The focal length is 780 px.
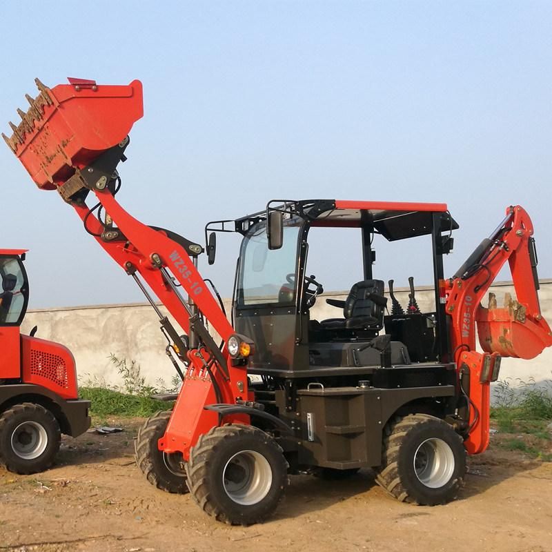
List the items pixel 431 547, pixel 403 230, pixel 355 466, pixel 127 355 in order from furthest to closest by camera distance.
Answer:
pixel 127 355, pixel 403 230, pixel 355 466, pixel 431 547

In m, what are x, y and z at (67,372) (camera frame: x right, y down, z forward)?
(-2.49, 1.16, 9.30)

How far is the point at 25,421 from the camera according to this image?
8.74 m

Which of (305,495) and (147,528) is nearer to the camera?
(147,528)

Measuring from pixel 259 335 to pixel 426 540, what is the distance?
8.11 feet

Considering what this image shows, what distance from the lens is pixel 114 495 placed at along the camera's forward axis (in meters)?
7.44

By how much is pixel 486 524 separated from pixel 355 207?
9.88ft

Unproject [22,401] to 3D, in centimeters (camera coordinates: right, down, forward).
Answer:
(-292, 144, 900)

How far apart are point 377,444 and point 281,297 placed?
1.60 metres

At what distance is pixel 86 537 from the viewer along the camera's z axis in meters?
6.04

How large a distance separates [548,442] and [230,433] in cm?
555

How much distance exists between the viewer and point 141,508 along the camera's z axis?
22.6ft

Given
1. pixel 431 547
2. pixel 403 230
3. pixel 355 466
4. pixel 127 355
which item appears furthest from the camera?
pixel 127 355

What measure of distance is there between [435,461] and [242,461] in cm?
194

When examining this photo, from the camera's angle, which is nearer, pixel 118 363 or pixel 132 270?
pixel 132 270

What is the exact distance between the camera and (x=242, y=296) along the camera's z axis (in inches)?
311

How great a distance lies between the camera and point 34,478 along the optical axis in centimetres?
843

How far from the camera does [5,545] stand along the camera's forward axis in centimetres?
579

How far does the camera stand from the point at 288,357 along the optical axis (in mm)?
7078

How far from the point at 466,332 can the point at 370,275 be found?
129 cm

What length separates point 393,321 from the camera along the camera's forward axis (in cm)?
820

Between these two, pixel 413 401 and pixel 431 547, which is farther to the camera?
pixel 413 401

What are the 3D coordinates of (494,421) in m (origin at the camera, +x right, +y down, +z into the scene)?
(3.32, 2.21, 11.87)
